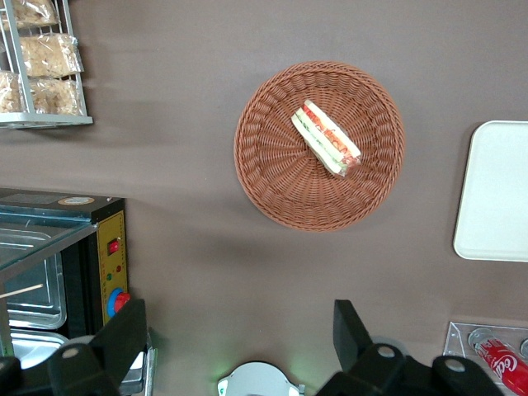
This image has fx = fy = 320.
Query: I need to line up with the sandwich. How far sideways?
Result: 110 millimeters right
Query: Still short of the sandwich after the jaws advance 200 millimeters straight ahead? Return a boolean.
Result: true
